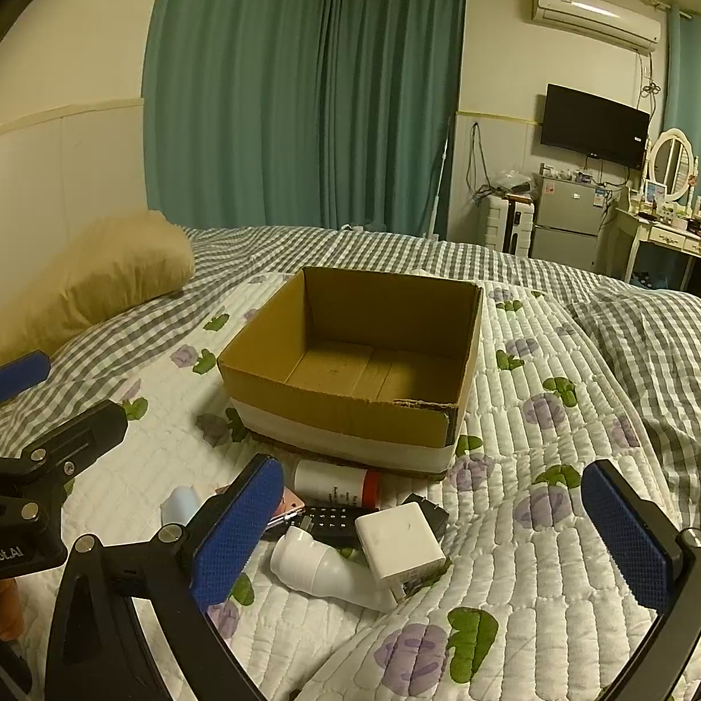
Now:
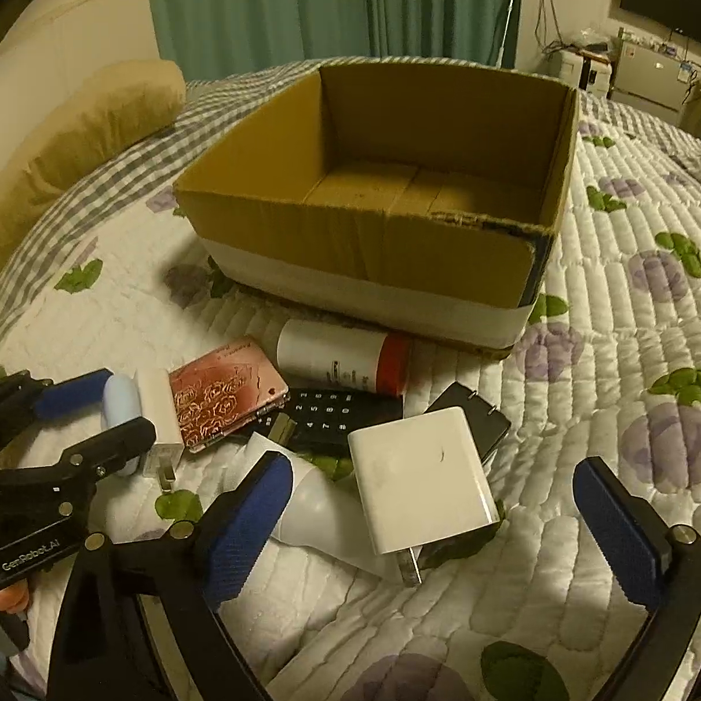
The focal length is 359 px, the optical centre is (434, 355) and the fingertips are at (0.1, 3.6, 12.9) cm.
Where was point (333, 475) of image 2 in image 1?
[344, 554]
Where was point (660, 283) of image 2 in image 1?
[545, 416]
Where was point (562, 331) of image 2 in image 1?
[479, 458]
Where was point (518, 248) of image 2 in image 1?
[440, 417]
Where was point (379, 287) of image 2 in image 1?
[359, 439]
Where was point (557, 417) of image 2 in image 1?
[479, 510]
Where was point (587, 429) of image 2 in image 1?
[496, 512]
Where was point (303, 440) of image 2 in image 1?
[318, 534]
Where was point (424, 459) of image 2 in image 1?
[399, 529]
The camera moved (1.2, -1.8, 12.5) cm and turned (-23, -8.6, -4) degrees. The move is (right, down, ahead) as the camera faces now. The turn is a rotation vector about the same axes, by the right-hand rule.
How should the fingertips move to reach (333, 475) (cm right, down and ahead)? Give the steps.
Same point in image 1: (344, 554)
Lens distortion: too large to triangulate
Estimated depth: about 18.7 cm
Right of the camera: about -5.6 cm
Down from the camera: about 6.7 cm
From the fingertips = (right, down, depth) - fingertips = (-5.6, 6.7, 18.7) - (0.1, 3.6, 12.9) = (-5.7, 3.1, 5.8) cm
If I closed now, would that point be between the fingertips? no
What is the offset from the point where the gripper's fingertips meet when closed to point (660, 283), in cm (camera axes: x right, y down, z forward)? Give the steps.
Same point in image 1: (545, 416)
Lens distortion: too large to triangulate
Estimated depth: about 20.7 cm
Right of the camera: about 15.5 cm
Down from the camera: about -4.9 cm
From the fingertips = (right, down, depth) - fingertips = (15.5, -4.9, 20.7) - (0.1, 3.6, 12.9) = (15.4, -8.5, 7.8) cm
If I closed now, would that point be between the fingertips? no
